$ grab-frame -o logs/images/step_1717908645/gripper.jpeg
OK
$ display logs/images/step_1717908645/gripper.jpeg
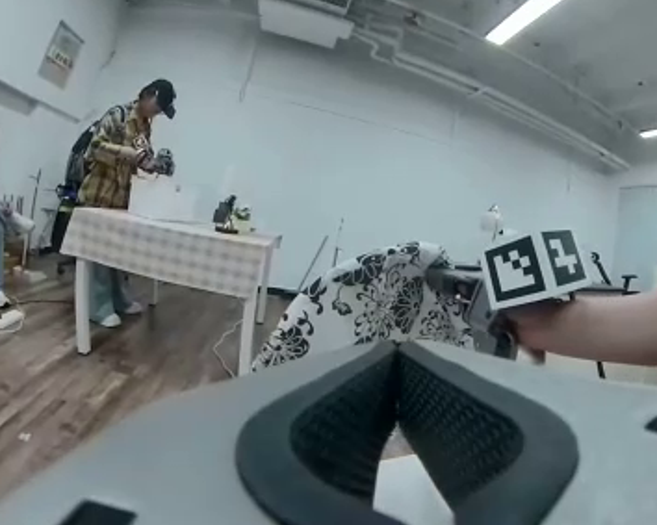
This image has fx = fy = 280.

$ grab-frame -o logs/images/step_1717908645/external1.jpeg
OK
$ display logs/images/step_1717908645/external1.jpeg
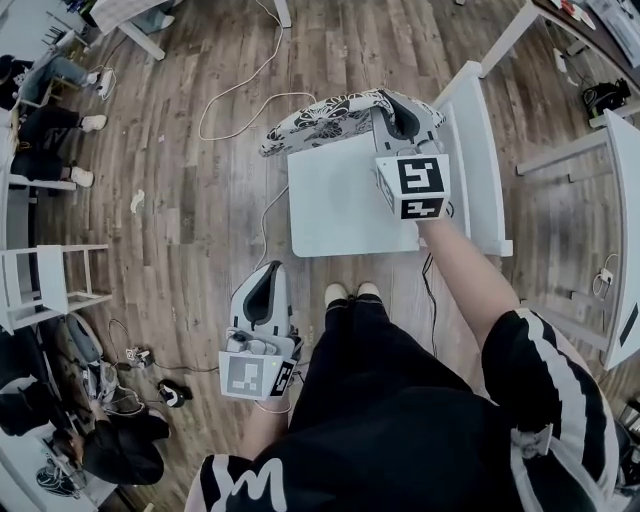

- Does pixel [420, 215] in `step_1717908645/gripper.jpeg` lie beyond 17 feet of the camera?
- No
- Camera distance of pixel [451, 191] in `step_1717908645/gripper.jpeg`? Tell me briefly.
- About 10.6 feet.
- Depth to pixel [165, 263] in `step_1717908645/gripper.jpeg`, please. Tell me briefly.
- Approximately 4.3 feet.
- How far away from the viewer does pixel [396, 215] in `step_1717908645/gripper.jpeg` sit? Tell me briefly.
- Somewhere near 10.5 feet.
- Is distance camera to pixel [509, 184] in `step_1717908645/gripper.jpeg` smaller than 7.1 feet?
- No
